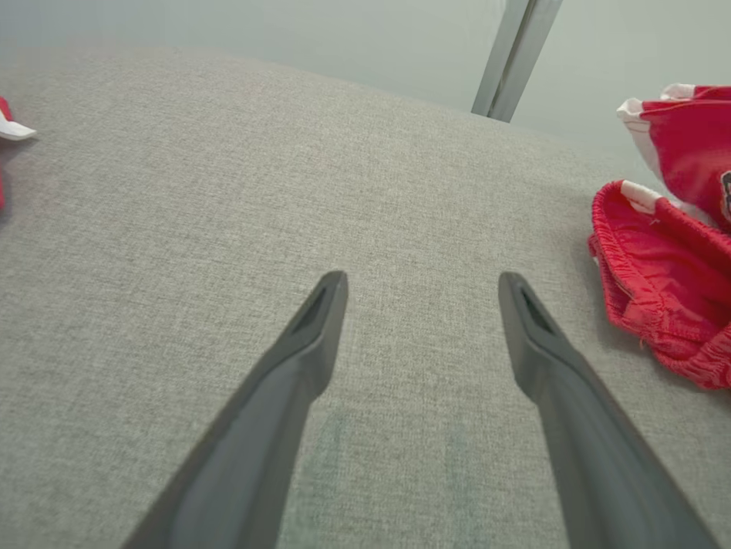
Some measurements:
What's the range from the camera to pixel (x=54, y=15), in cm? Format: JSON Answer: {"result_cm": 62.7}
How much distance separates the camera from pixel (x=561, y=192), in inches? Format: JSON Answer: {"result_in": 10.8}
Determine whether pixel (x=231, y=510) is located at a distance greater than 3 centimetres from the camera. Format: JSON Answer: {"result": true}
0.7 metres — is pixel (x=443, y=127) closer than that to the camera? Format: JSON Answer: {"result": true}
